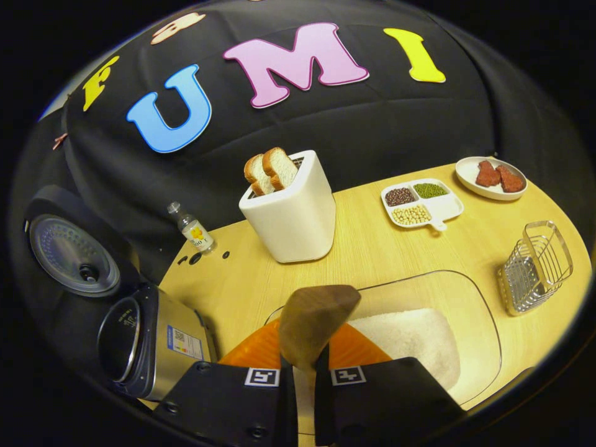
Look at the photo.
Depth check: which is nearer the camera, the point at (457, 174) or the point at (162, 172)?
The point at (457, 174)
Need depth of the point at (145, 227) from the camera.
67.7 cm
How far into the scene is the point at (190, 143), counting from the camera?
50.4 cm
Please report the distance between the lens and the point at (291, 204).
28.8 cm
Which has the larger depth value, the point at (153, 251) or the point at (287, 367)?
The point at (153, 251)
What is the Euclidean distance between the point at (190, 143) and the point at (457, 174)?
74.6 cm
Roughly how far is the point at (287, 367) from the point at (291, 204) in the actual scene?
24.3 cm
